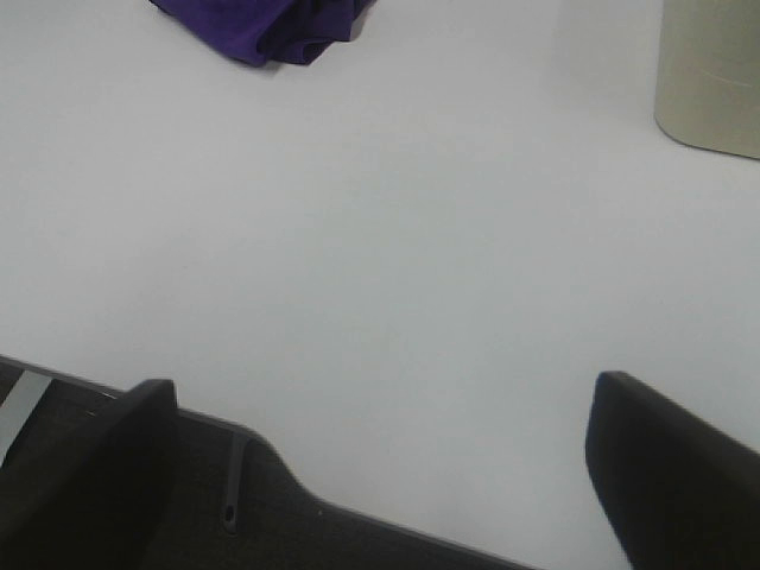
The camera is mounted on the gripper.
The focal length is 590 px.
How far forward must the end effector still travel before its fingertips draw even with the beige bin at (x=710, y=71)?
A. 12 in
B. 6 in
A. 12 in
How much left-right adjustment before the fingers are lined up with the beige bin at (x=710, y=71)?
A. 9 in to the left
B. 9 in to the right
B. 9 in to the right
